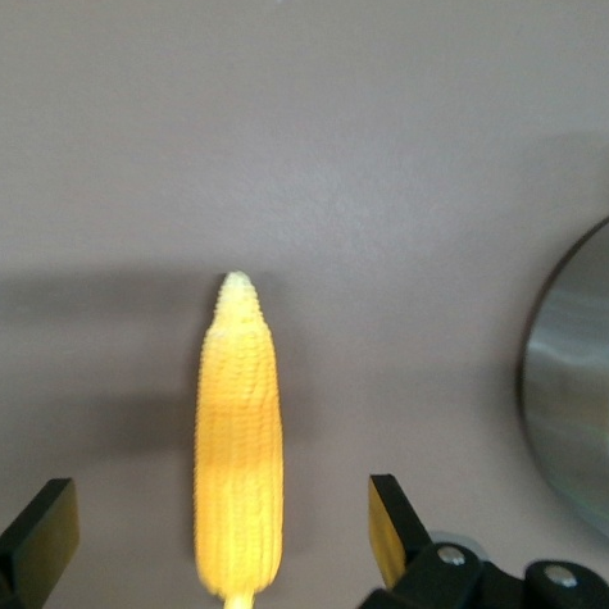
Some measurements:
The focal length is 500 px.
How far forward along the gripper's axis does the corn sit relative to the gripper's fingertips, in centimetres? No need to be exact.
8cm
